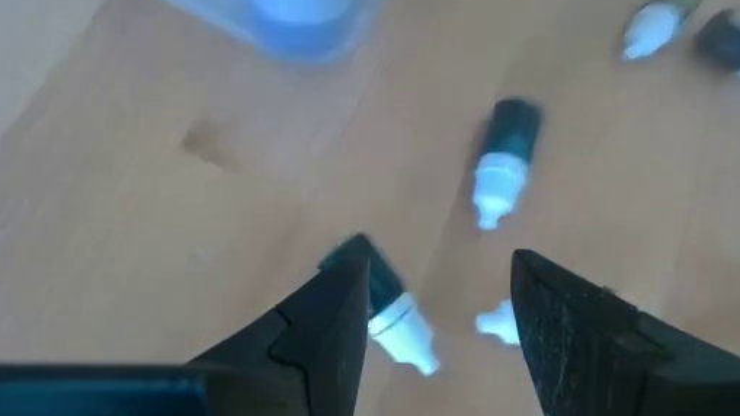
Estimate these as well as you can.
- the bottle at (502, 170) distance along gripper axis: 0.06 metres
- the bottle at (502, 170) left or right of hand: right
